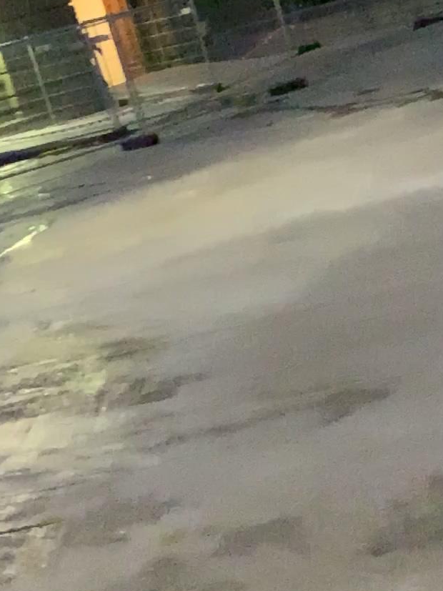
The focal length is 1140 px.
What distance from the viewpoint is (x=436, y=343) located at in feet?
15.7

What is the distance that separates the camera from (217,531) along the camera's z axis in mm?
3630

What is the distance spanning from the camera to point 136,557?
361 centimetres

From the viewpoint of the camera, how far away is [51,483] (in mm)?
4473
